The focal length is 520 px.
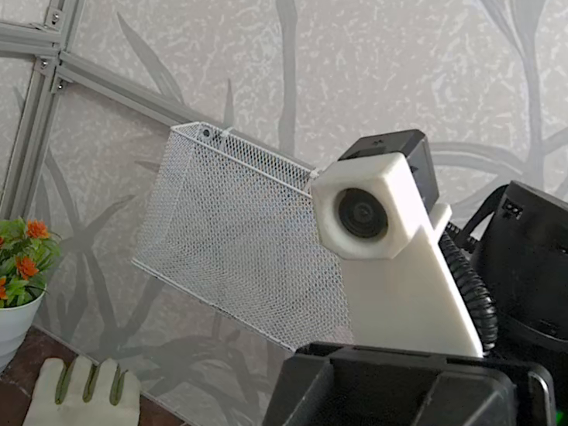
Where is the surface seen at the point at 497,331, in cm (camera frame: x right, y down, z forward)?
(9.7, 5.1, 24.8)

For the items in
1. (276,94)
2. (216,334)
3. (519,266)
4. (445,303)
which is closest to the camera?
(445,303)

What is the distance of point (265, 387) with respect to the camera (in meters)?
0.774

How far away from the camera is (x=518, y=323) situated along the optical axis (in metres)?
0.246

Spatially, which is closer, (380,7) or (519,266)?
(519,266)

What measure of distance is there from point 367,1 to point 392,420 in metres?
0.551

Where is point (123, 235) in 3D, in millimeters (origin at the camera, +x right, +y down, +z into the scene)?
(-247, 30, 785)

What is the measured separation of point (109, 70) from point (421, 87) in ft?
1.421

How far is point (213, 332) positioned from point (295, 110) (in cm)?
32.9

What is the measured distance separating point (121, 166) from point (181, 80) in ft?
0.510

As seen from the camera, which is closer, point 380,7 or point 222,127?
point 380,7

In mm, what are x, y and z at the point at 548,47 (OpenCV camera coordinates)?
(302, -179, 610)

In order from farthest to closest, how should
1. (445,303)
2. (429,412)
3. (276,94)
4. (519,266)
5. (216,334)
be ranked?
(216,334) → (276,94) → (519,266) → (445,303) → (429,412)

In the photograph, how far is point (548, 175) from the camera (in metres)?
0.635

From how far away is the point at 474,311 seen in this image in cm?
21.8

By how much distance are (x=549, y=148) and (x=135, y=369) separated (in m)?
0.655

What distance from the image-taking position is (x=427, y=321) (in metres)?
0.200

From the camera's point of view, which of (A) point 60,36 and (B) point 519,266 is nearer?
(B) point 519,266

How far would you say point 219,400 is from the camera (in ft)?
2.610

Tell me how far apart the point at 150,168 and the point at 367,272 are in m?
0.603

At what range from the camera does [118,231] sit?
786 mm

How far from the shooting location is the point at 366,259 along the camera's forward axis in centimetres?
19.6

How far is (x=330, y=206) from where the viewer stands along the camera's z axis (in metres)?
0.196
